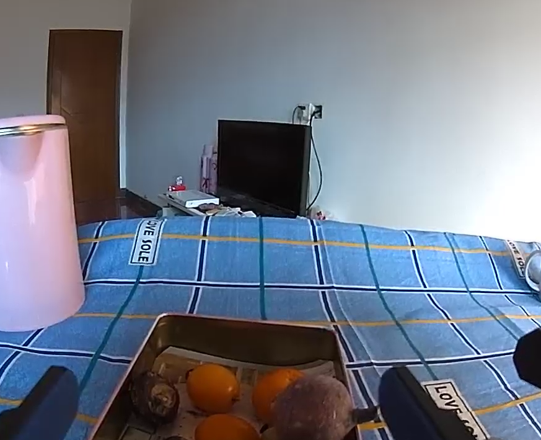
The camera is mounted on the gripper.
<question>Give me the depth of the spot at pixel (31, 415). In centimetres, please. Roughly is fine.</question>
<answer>About 7 centimetres from the camera.</answer>
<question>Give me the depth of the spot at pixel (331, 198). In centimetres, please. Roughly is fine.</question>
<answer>About 186 centimetres from the camera.</answer>
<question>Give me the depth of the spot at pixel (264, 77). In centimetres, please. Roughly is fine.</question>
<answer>About 215 centimetres from the camera.</answer>
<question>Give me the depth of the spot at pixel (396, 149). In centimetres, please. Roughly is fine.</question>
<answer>About 154 centimetres from the camera.</answer>
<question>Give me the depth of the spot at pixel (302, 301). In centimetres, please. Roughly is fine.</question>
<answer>About 44 centimetres from the camera.</answer>
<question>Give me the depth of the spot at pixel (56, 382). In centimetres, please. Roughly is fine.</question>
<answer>About 8 centimetres from the camera.</answer>
